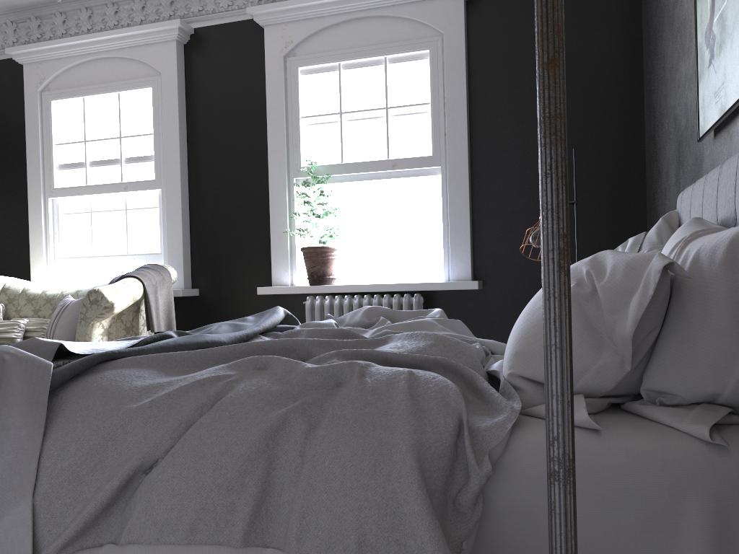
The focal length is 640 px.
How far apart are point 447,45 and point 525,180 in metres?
1.31

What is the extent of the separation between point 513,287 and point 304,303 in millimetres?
1817

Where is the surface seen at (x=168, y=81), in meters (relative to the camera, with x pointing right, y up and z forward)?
(-1.95, 2.02, 6.20)

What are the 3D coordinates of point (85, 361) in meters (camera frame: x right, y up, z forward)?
(-0.85, -0.21, 1.92)

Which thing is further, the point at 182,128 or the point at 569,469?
the point at 182,128

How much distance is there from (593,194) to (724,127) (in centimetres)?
261

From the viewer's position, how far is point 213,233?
20.5 ft

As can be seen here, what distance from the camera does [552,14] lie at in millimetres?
759

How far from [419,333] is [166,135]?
4.86 meters

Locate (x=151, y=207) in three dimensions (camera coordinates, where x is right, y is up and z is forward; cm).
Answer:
(-218, 82, 640)

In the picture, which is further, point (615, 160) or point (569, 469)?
point (615, 160)

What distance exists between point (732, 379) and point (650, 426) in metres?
0.21

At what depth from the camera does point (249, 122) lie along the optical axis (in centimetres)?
611

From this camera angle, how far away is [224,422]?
162cm

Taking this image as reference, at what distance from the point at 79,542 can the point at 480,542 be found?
98 cm

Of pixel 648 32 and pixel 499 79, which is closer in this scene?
pixel 648 32

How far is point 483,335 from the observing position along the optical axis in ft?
18.1

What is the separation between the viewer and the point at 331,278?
564cm

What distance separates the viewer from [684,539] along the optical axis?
132 centimetres

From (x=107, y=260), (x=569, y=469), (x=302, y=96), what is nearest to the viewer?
(x=569, y=469)

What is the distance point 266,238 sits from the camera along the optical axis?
608 cm

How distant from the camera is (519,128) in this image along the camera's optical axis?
5.38 m

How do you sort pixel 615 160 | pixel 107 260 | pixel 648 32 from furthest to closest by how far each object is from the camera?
pixel 107 260
pixel 615 160
pixel 648 32
